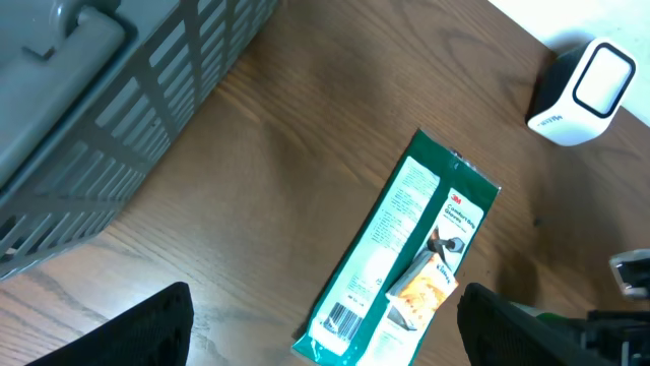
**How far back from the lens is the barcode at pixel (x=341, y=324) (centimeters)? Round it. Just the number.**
36

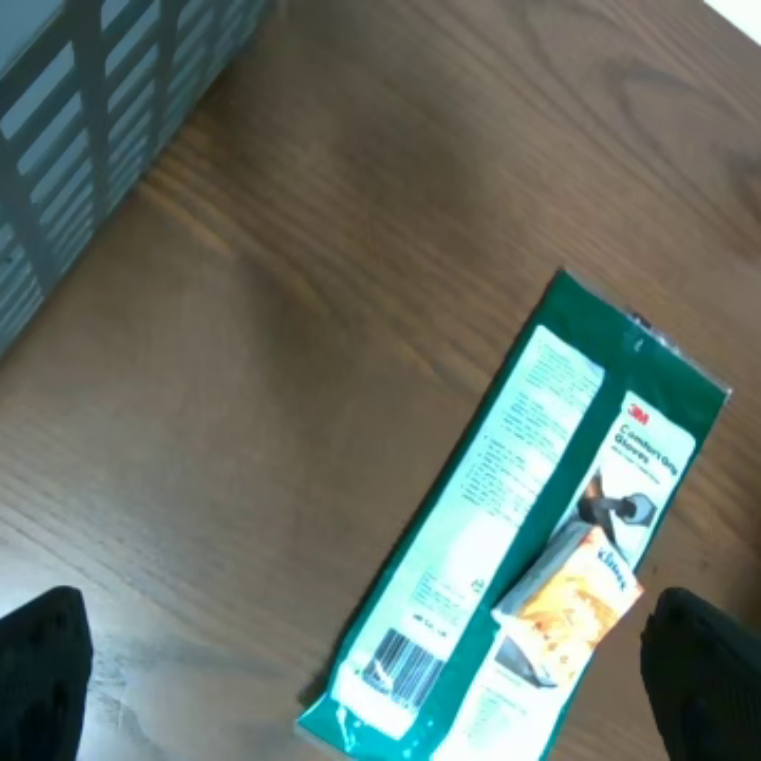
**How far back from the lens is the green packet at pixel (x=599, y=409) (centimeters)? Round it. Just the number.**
42

